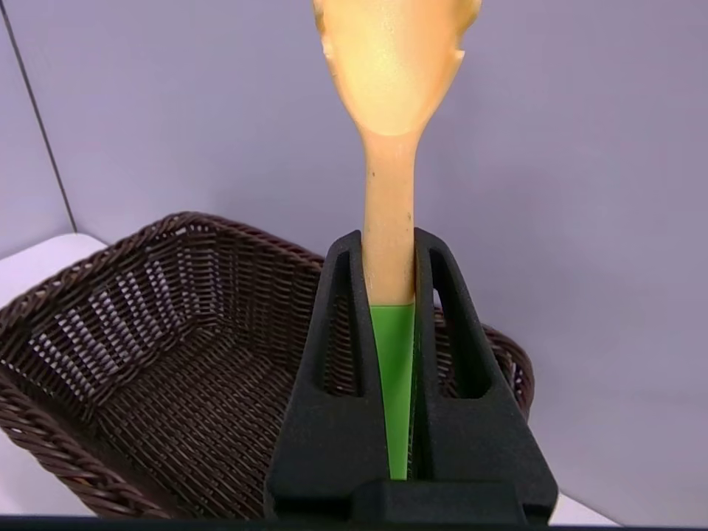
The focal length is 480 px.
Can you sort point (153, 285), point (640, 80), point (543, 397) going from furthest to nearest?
point (153, 285) → point (543, 397) → point (640, 80)

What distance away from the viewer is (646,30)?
0.214 meters

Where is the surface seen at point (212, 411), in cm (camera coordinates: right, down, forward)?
(-11.3, 11.6, 37.5)

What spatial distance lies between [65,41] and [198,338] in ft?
1.041

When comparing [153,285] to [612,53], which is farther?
[153,285]

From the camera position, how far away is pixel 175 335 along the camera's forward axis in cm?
43.6

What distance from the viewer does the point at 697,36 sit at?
0.206m

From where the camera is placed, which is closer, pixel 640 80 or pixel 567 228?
pixel 640 80

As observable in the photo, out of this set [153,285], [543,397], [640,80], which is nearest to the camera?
[640,80]

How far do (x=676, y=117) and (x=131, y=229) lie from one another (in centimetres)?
51.1

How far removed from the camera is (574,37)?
230 mm

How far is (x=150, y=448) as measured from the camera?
341 millimetres

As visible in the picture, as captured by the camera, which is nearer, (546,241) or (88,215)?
(546,241)

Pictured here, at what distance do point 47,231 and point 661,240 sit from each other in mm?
651

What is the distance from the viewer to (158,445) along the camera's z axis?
1.135 ft

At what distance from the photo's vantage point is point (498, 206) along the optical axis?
0.276 meters

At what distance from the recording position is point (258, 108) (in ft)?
1.184

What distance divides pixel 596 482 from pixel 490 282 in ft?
0.501

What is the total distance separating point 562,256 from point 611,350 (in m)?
0.061

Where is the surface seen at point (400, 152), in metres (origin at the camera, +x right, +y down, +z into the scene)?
(0.011, -0.027, 0.116)

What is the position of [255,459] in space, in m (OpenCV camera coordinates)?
(-0.072, 0.141, 0.345)

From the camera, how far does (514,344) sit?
0.981 feet

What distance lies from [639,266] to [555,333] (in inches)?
2.43
